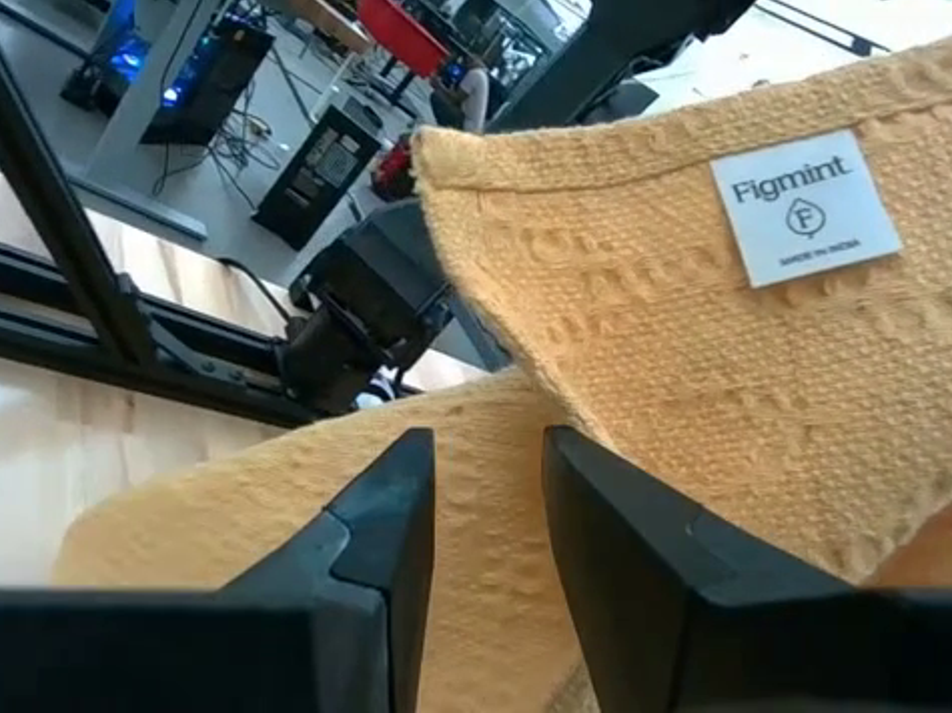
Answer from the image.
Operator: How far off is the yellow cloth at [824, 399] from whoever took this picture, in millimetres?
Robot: 126 millimetres
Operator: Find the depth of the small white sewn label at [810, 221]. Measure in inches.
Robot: 5.1 inches
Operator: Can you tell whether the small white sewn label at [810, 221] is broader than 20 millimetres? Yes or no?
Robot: yes
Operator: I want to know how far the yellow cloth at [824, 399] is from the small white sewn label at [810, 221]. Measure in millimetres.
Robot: 36 millimetres
